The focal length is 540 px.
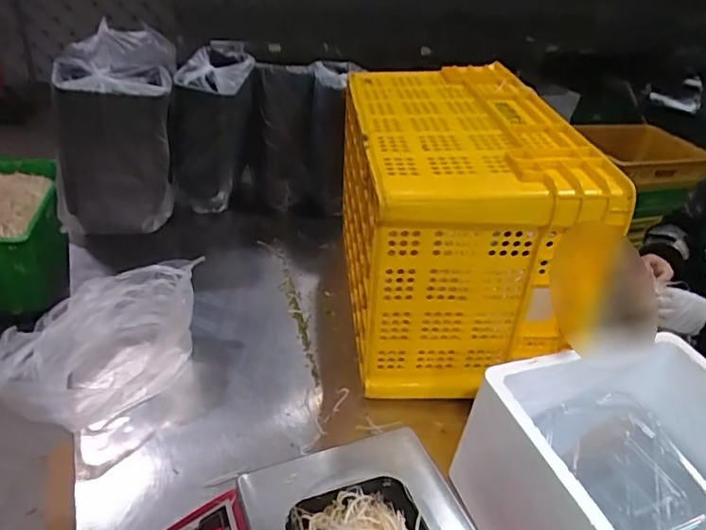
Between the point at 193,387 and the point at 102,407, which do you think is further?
the point at 193,387

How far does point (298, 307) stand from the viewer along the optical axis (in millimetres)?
1018

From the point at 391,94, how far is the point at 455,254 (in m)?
0.43

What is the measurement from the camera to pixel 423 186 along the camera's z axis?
2.198 feet

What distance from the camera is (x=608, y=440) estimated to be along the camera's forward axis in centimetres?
69.7

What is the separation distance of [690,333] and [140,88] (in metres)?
1.10

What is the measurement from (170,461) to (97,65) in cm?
68.9

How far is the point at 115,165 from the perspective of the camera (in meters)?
0.98

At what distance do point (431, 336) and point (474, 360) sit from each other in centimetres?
8.4

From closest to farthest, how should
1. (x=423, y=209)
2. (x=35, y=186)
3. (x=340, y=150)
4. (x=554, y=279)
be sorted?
1. (x=423, y=209)
2. (x=554, y=279)
3. (x=340, y=150)
4. (x=35, y=186)

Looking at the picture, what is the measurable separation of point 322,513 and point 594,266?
0.47 m

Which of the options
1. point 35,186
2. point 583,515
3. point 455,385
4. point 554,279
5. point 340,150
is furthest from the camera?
point 35,186

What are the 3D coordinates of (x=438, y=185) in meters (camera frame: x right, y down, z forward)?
(0.109, -0.102, 0.689)

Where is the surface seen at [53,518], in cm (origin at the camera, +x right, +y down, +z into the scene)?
(-82.5, 69.7, 149.3)

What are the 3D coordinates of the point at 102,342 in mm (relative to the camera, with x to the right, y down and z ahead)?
(-398, 123, 863)

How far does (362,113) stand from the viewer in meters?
0.87

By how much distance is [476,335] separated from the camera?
80.3 cm

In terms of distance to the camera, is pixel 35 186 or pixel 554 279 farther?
pixel 35 186

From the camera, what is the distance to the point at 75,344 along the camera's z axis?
0.80 metres

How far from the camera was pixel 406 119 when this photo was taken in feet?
2.85

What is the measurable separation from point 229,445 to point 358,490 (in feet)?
0.97

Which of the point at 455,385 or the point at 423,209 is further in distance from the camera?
the point at 455,385

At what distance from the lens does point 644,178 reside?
7.607 ft
